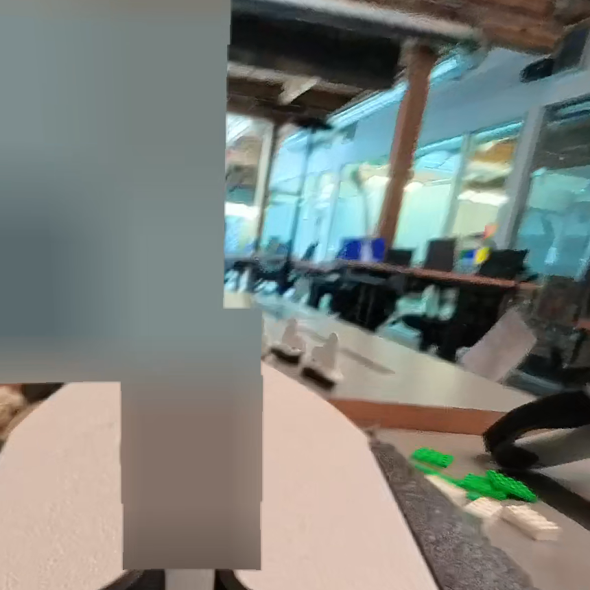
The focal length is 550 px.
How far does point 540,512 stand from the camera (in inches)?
17.77

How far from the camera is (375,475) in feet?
0.289

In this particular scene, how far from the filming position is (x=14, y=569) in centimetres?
6.1

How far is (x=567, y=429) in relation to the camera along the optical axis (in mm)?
522

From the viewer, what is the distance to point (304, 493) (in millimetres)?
82

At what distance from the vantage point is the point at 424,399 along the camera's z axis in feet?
2.138

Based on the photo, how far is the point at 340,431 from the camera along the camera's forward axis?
9.8cm

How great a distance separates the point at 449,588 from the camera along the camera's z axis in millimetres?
70

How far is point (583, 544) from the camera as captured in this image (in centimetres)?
40.8
